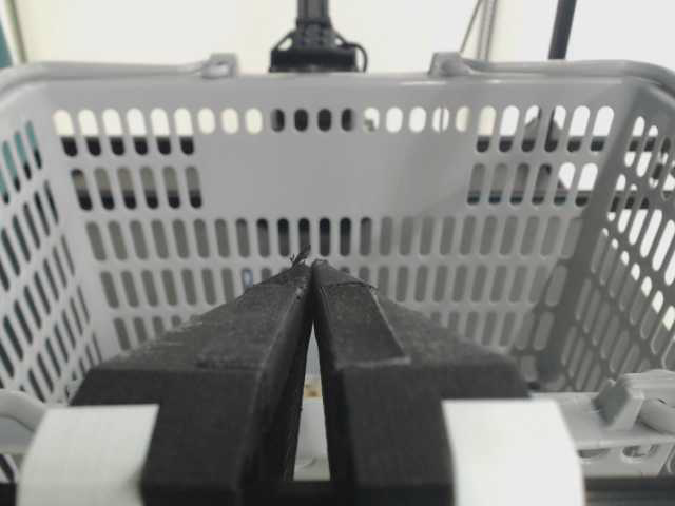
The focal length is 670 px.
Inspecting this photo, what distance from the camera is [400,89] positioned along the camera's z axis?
422 mm

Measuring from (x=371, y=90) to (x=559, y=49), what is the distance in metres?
1.024

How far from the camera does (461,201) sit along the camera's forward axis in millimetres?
495

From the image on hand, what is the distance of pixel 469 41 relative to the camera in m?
1.309

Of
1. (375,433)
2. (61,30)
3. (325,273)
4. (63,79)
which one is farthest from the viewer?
(61,30)

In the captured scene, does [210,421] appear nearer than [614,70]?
Yes

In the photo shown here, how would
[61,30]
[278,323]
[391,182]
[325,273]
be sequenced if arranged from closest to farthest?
[278,323] < [325,273] < [391,182] < [61,30]

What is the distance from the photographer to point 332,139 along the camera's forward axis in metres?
0.455

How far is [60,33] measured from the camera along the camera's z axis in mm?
1235

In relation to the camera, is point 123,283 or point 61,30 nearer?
point 123,283

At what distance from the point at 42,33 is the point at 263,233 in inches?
37.38

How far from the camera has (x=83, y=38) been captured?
124.2 cm

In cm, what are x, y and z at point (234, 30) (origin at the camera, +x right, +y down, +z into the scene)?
(-16.7, -40.5, 124.0)

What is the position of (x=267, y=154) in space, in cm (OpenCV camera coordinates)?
(-3.9, -6.4, 45.8)

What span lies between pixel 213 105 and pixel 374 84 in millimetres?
102

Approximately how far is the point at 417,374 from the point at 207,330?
0.041 m

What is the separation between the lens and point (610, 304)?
48.2 centimetres

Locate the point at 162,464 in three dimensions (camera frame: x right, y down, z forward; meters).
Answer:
(-0.017, 0.023, 0.071)

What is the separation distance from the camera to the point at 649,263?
16.95 inches

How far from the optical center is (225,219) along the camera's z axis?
49.0 cm

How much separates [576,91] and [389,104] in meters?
0.119

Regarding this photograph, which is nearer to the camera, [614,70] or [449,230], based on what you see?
[614,70]

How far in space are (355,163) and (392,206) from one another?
46 millimetres
